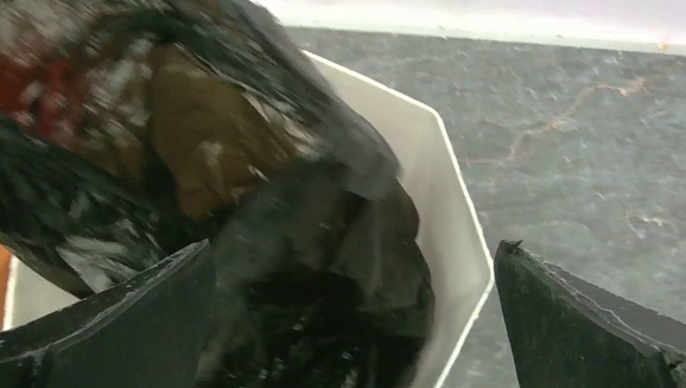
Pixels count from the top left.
depth gap point (491, 156) vs the bag seen at (96, 110) (millimeters) = 379
point (458, 8) observed depth (millimeters) = 640
larger camera distance point (173, 33) or point (662, 43) = point (662, 43)
measured depth of point (189, 31) (millimeters) = 183
point (659, 152) depth (millimeters) = 540
